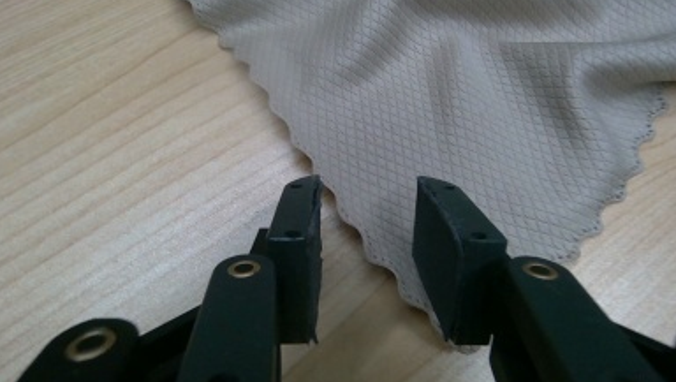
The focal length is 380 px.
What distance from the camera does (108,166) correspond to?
120 millimetres

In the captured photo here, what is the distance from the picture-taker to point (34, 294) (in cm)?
10.4

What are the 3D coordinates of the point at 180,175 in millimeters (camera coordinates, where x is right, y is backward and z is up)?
(-50, -120, 5)

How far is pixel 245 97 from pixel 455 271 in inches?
3.69

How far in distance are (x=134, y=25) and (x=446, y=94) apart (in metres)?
0.120

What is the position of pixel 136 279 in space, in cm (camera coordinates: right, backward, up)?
(-5.7, -10.7, -2.5)

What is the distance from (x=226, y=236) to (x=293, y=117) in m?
0.045

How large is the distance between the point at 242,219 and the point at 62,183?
0.058m

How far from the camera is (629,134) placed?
0.428ft

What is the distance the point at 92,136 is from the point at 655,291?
17.8 cm

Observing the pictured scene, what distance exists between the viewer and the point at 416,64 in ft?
0.458

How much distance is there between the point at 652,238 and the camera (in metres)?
0.116

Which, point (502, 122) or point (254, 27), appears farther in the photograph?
point (254, 27)

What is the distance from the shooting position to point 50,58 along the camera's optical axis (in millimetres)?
136

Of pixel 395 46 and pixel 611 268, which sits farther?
pixel 395 46

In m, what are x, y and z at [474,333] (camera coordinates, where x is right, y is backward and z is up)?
(0.026, -0.075, -0.028)

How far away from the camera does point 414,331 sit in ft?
0.338

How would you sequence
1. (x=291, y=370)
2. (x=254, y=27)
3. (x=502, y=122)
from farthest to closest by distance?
(x=254, y=27), (x=502, y=122), (x=291, y=370)

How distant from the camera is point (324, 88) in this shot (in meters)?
0.133

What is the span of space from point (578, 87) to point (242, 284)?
13.0 cm

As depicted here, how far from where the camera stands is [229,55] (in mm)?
139

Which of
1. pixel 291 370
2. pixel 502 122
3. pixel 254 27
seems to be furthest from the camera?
pixel 254 27

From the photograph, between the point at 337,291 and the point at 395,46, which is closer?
the point at 337,291
